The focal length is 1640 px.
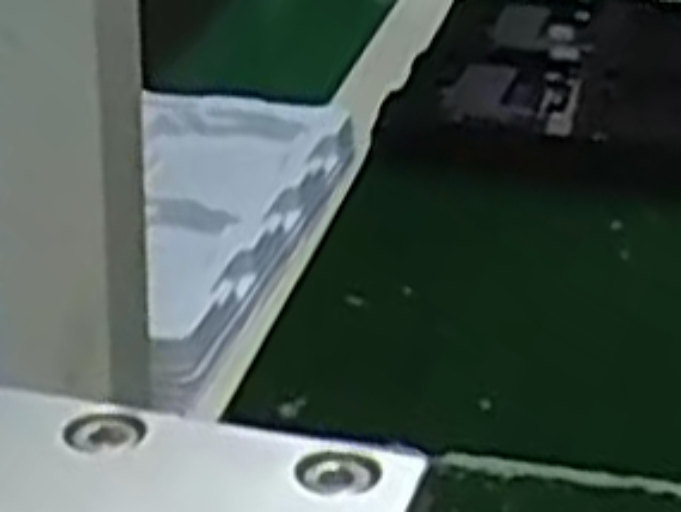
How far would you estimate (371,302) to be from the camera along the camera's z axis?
0.747 metres

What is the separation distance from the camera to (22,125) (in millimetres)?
494

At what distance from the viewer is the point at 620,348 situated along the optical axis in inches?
27.81

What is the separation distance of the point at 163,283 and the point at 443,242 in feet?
0.451

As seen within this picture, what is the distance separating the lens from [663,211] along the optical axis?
85.4 cm

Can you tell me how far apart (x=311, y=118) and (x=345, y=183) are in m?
0.039

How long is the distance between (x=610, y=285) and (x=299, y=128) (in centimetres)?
19.5

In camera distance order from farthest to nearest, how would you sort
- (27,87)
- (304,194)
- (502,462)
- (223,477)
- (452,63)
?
(452,63) > (304,194) > (502,462) > (27,87) > (223,477)

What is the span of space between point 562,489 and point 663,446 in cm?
5.0

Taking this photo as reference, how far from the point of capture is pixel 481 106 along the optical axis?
912 millimetres

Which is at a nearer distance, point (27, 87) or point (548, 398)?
point (27, 87)

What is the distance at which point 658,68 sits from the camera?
972 millimetres

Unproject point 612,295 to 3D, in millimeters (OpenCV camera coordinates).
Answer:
(126, 18, 755)

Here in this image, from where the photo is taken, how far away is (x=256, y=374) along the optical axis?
70.7 cm

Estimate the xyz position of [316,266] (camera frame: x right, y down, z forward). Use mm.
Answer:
(-11, 5, 788)

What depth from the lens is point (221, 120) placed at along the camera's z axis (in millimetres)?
883

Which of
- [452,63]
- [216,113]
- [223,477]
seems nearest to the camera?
[223,477]

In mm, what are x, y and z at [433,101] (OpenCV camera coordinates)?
(53, -88, 930)

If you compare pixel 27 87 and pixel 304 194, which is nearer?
pixel 27 87

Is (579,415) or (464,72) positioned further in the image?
(464,72)

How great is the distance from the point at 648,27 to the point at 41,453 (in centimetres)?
88.9

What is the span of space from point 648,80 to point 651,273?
212mm

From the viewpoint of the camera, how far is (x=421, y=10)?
1.208 metres
